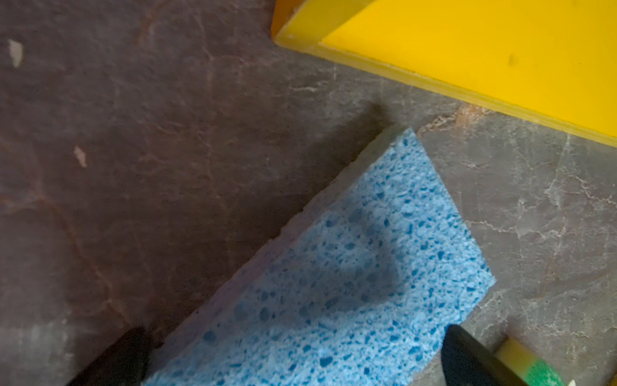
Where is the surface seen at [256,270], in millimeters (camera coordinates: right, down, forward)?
(-17, 23, 99)

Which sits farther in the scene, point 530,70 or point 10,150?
point 530,70

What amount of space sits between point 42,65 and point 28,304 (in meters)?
0.06

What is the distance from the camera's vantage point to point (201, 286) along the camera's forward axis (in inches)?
4.05

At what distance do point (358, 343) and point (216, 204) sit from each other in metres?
0.07

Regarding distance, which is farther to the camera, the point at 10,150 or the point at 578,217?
the point at 578,217

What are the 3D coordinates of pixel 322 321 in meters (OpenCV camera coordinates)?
(0.004, 0.040, 0.105)

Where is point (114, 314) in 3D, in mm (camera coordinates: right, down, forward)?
(-62, 36, 95)

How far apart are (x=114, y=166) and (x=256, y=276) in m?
0.05

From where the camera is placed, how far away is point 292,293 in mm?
100

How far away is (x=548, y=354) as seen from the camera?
174 mm

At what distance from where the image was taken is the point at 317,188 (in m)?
0.11

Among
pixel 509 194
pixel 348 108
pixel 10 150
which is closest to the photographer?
pixel 10 150

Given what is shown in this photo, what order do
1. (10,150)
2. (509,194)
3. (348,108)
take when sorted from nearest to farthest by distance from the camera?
(10,150), (348,108), (509,194)

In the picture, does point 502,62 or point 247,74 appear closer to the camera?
point 247,74

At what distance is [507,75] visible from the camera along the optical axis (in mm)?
117

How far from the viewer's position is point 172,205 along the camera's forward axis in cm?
9.5

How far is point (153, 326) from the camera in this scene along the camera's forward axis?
0.10 meters

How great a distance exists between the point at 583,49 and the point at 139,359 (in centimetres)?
19.9

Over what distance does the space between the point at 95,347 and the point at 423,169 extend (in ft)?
0.40

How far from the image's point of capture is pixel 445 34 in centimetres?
10.4

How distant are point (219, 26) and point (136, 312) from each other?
0.293 ft

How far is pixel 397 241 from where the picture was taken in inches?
4.34
